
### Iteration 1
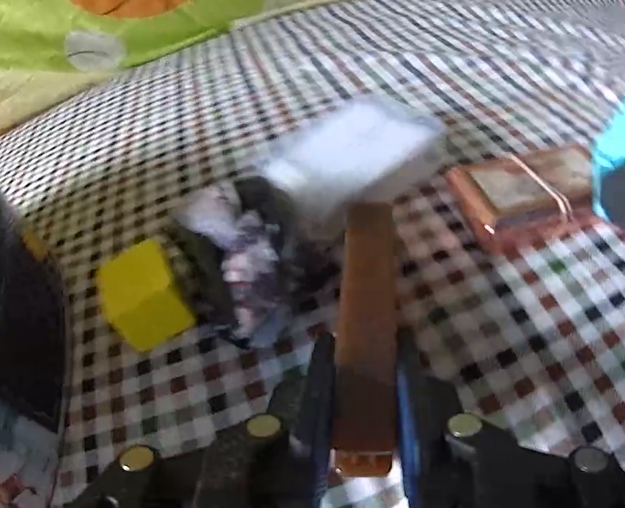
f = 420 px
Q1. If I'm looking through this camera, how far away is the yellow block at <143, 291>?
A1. Somewhere near 14 centimetres.


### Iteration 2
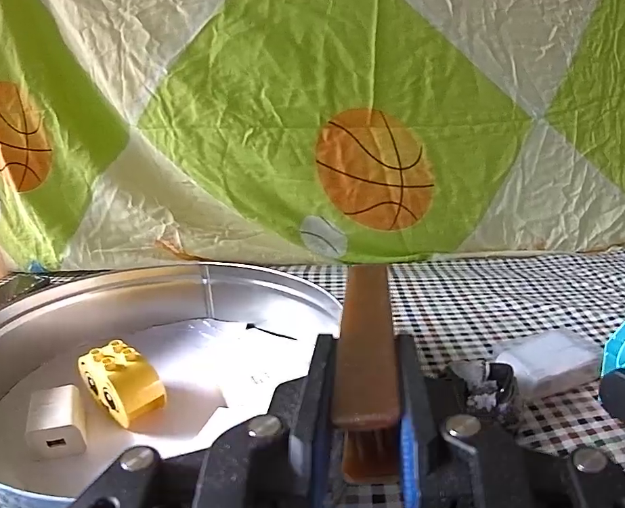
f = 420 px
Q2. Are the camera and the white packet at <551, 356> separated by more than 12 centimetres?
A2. yes

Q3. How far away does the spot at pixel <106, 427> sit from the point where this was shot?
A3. Maybe 22 centimetres.

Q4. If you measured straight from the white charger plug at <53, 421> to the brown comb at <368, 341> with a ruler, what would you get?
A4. 20 centimetres or so.

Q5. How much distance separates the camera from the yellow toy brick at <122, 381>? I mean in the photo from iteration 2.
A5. I'd estimate 22 centimetres.

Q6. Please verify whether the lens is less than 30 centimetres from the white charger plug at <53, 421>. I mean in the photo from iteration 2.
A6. yes

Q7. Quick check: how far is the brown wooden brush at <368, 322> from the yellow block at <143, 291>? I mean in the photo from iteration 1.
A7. Looks like 8 centimetres.

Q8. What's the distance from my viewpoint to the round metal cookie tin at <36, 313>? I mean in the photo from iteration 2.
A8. Depth: 28 centimetres.

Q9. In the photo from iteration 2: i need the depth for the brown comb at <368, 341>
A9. About 12 centimetres.

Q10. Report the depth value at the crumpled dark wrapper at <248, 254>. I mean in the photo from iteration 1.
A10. Somewhere near 13 centimetres.

